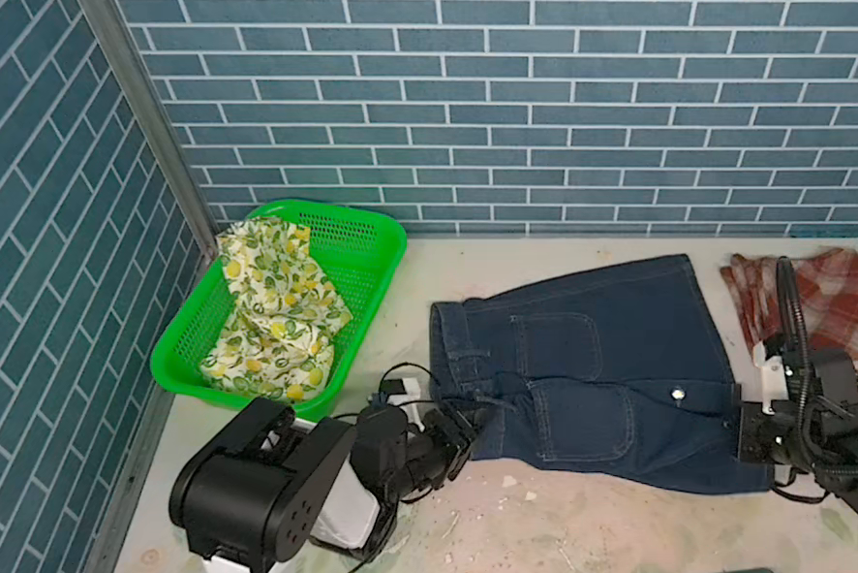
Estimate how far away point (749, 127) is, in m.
1.114
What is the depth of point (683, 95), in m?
1.062
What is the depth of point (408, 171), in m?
1.173
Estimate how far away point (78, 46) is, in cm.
91.6
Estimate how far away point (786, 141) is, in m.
1.131
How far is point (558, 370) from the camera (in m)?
1.054
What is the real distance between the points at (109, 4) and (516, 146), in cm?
58.8
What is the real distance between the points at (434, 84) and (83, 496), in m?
0.729
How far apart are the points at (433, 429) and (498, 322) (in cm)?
27.7
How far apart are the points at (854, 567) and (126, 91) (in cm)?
117.5
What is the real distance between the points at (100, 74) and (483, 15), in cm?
52.4
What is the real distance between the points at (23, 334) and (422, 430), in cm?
46.4
